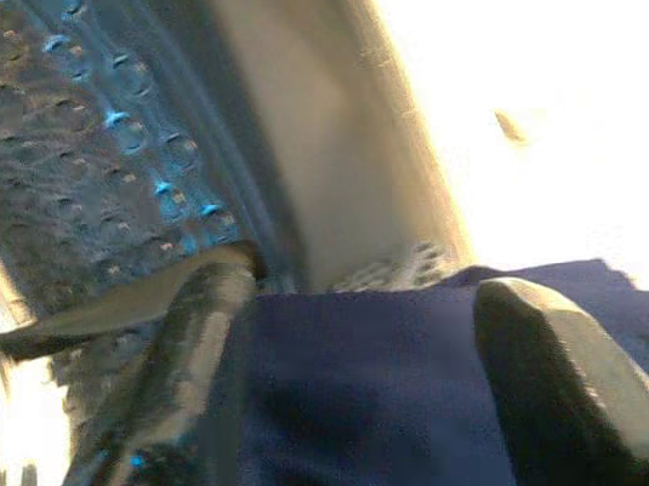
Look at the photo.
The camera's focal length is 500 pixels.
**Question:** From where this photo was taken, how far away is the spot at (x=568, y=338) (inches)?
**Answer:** 2.8

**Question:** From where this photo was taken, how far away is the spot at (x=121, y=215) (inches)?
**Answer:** 16.5

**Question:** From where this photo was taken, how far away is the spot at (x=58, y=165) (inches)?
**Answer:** 16.1

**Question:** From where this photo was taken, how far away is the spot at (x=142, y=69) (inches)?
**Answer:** 12.4

